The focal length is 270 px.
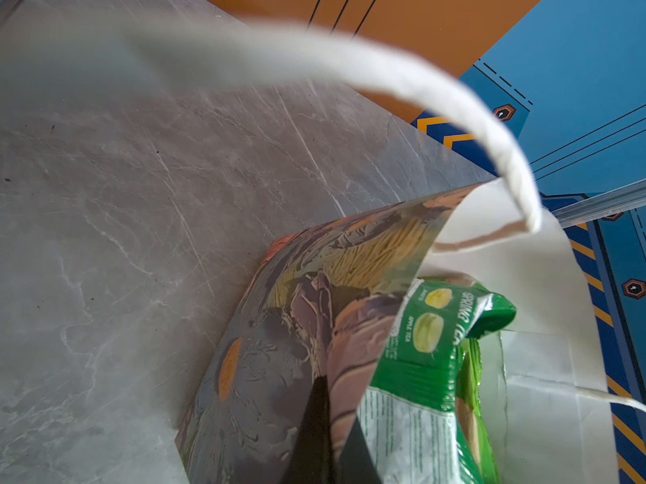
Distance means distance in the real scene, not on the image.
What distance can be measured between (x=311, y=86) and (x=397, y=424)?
1.627 ft

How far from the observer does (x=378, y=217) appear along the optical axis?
0.392ft

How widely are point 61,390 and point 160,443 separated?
0.307ft

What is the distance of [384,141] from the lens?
0.52 meters

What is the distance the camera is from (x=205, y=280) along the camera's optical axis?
31.4 cm

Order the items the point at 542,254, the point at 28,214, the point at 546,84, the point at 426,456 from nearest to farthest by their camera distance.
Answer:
the point at 426,456, the point at 542,254, the point at 28,214, the point at 546,84

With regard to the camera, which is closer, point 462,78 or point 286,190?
point 286,190

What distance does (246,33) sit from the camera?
443 mm

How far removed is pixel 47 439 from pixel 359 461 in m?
0.30

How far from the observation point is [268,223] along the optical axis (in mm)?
368

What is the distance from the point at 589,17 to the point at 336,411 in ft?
2.07

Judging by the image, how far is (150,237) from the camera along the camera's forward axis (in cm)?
30.3

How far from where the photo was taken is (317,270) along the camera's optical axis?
0.418 ft

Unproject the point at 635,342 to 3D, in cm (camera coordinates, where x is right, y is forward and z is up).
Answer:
(81.8, 68.1, -24.5)

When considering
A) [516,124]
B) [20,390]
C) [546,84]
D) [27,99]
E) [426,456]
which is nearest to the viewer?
[426,456]

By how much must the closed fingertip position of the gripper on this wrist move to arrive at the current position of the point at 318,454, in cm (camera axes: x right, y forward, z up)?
(-0.5, -3.3, 0.3)

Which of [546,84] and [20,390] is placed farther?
[546,84]

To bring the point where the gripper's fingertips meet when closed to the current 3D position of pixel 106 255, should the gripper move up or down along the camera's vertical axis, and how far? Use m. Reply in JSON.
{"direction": "up", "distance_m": 0.036}

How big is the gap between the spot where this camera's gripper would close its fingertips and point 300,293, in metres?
0.05

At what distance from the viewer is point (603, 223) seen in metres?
0.79

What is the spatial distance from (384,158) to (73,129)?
1.443 feet

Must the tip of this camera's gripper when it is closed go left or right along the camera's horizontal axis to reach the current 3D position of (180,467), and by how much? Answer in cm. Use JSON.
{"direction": "left", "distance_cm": 13.5}

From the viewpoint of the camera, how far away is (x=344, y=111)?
0.49 metres

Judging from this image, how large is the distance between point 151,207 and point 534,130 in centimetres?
74.7

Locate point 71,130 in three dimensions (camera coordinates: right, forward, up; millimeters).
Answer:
(-268, 298, 112)

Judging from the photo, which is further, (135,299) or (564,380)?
(135,299)

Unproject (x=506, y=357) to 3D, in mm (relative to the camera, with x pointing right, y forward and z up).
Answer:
(140, 203, -83)
